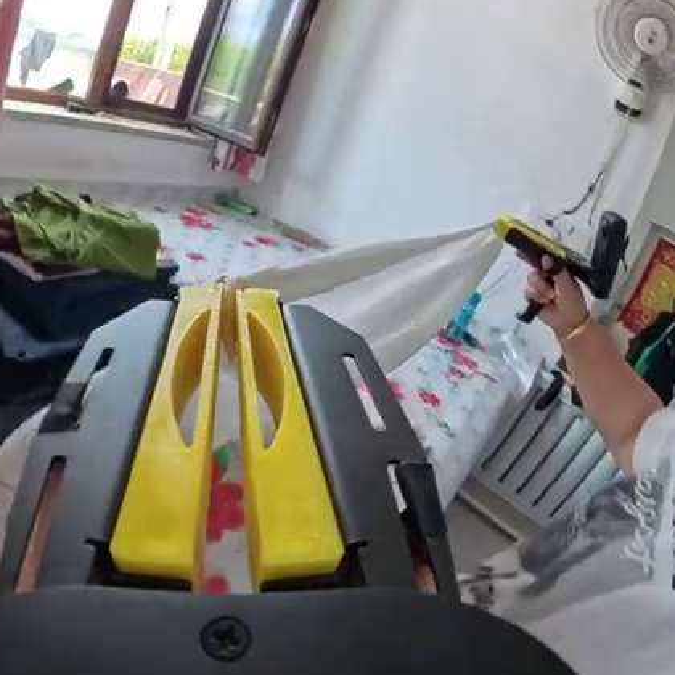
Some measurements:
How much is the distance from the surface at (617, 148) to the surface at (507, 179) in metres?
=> 0.55 m
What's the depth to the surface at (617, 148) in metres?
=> 1.76 m
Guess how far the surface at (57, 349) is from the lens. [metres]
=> 0.63 m
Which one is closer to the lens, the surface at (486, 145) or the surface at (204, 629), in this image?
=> the surface at (204, 629)
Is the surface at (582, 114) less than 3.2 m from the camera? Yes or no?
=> yes
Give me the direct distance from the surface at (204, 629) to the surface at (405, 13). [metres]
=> 2.58 m
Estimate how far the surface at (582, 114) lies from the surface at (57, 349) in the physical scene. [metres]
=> 2.22 m
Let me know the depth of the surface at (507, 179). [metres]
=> 2.04 m
